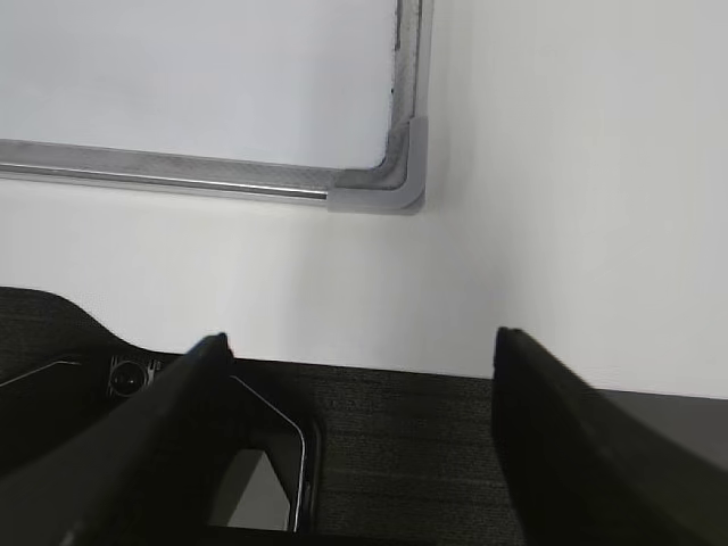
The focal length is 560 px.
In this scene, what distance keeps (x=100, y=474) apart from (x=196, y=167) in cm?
21.7

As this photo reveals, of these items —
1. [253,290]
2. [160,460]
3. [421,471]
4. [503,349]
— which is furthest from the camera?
[421,471]

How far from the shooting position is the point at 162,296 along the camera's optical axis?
27.0 cm

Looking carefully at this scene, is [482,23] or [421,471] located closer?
[482,23]

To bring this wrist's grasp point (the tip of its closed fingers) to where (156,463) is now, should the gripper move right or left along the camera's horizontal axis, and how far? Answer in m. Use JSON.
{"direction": "left", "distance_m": 0.028}

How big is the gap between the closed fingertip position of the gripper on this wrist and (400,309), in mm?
152

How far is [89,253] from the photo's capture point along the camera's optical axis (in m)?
0.27

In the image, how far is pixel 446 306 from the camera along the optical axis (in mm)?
273

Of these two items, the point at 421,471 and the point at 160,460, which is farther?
the point at 421,471

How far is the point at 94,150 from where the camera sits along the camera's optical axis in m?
0.27

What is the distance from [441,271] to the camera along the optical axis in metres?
0.28

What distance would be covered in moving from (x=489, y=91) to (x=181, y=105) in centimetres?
15.4

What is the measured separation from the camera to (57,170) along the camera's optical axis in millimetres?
267

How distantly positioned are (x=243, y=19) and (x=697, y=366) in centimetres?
28.1

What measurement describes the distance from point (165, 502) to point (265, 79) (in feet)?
0.76

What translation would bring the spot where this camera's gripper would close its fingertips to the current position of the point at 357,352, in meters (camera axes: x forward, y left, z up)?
(0.149, 0.003, -0.023)

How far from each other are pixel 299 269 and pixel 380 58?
0.11 metres

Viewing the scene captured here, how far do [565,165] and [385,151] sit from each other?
9.2 cm

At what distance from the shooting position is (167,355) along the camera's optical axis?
0.28 meters

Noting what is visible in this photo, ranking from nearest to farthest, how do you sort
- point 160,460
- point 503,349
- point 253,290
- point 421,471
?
point 160,460, point 503,349, point 253,290, point 421,471

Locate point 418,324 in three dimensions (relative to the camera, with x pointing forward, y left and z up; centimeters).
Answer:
(27.2, -2.5, -3.5)

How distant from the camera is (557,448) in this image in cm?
8.7

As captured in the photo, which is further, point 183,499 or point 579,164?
point 579,164

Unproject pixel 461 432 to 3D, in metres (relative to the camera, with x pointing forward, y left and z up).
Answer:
(0.953, -0.161, -0.307)

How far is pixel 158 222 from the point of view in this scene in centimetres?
27.4

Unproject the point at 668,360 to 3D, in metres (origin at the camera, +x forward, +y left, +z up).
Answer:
(0.273, -0.146, -0.052)

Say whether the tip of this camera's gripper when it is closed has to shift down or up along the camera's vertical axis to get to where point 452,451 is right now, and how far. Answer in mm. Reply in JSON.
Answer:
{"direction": "down", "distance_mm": 312}
